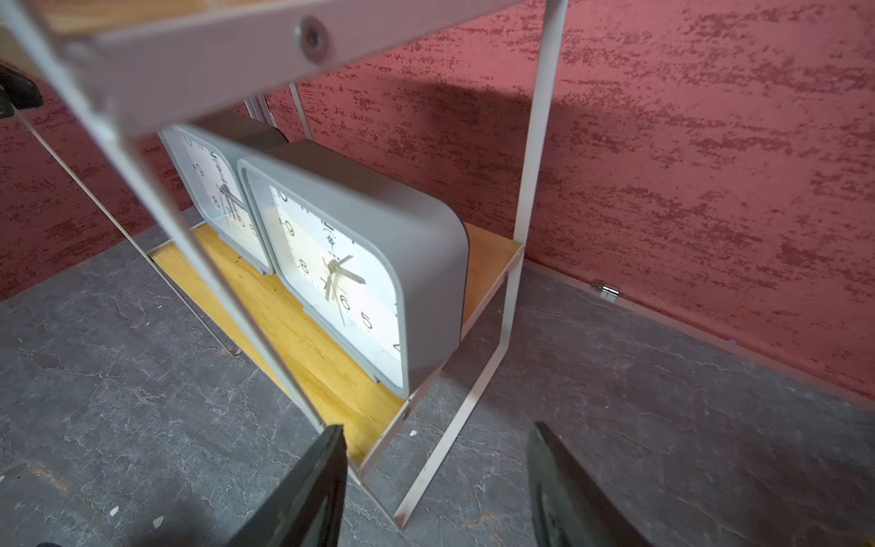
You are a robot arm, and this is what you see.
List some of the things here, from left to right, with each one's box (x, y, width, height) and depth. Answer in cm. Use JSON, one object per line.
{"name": "white metal shelf rack", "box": [0, 0, 568, 529], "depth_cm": 4.7}
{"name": "gray square clock", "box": [160, 111, 127, 163], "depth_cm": 23.4}
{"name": "gray square clock", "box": [238, 141, 231, 256], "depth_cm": 20.2}

